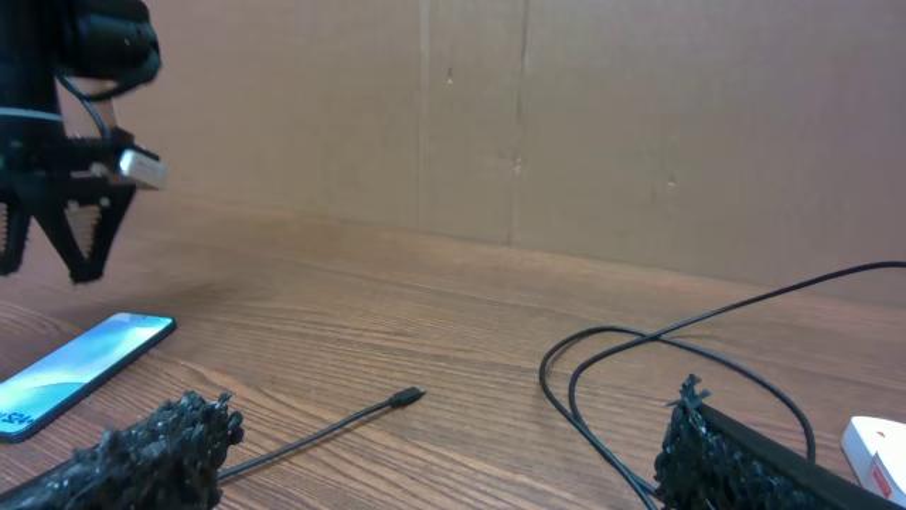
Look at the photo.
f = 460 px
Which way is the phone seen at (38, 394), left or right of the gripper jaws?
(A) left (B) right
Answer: A
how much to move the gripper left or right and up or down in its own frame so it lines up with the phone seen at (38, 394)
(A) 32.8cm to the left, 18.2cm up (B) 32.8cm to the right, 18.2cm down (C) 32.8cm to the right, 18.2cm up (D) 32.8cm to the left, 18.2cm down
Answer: D
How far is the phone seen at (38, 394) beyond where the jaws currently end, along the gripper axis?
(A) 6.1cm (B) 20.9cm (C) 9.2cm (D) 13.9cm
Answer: B
